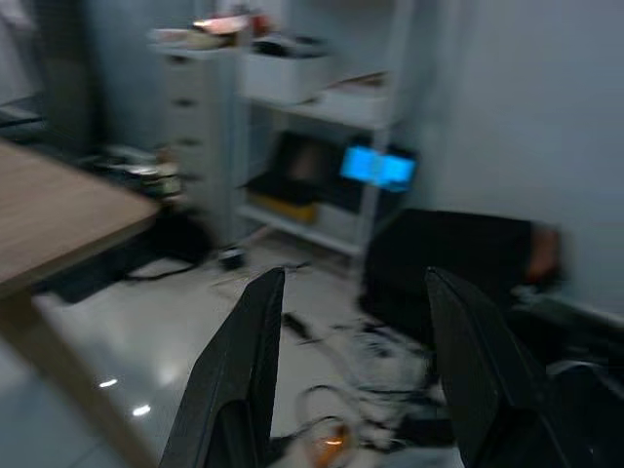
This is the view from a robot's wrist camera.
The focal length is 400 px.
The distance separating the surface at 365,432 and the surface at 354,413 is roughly 57 mm.
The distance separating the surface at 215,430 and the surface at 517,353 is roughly 57 mm.
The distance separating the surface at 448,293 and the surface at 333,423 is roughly 1056 mm.
